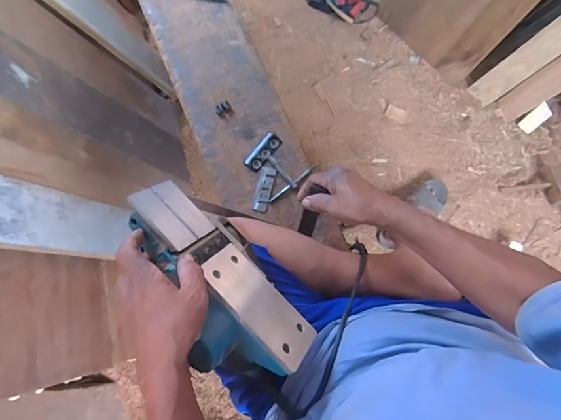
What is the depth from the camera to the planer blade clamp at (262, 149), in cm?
68.8
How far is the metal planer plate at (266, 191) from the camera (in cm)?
66.8
